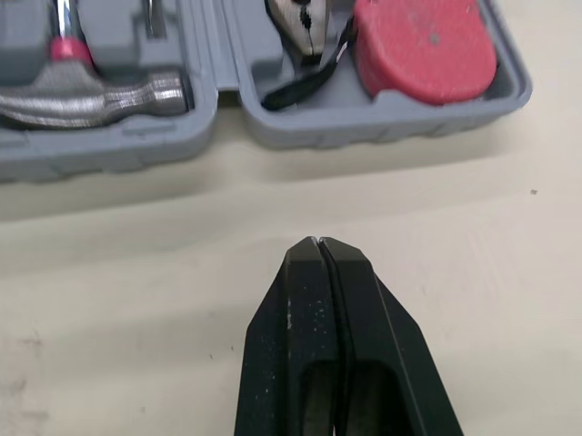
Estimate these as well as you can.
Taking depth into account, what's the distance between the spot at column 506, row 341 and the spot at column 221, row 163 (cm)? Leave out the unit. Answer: 11.8
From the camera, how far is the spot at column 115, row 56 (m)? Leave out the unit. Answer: 0.119
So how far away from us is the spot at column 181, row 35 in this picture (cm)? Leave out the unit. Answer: 12.5
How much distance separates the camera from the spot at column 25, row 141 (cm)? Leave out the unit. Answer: 10.1
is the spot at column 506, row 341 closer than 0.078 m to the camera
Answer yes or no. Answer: no
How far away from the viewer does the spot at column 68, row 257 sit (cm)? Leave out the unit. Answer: 10.9
